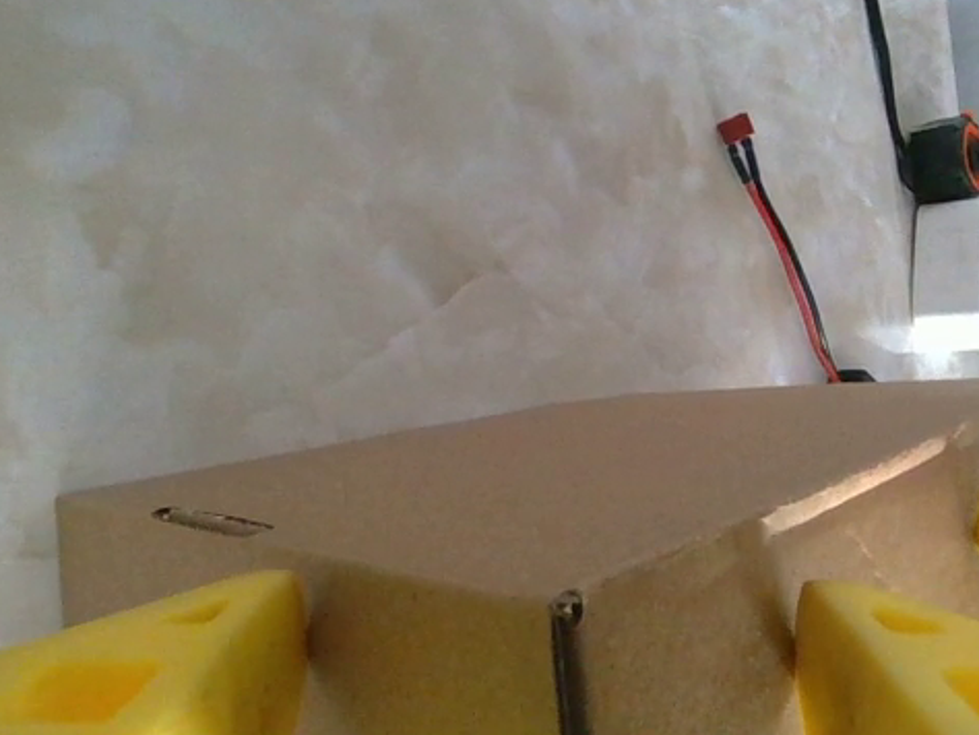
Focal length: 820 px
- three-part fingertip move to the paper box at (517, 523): Left by 0 cm, up by 1 cm, forward by 1 cm
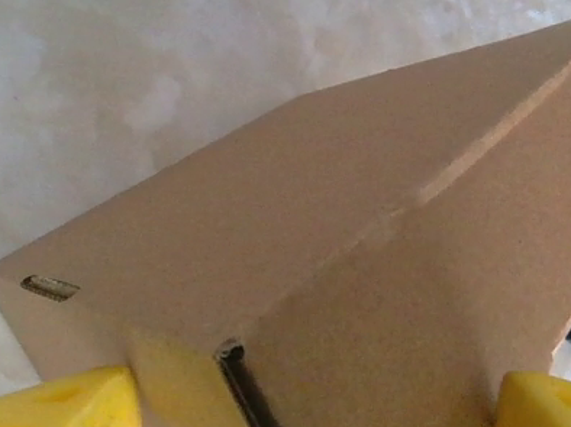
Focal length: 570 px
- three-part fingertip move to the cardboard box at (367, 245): Right by 1 cm, up by 3 cm, back by 0 cm
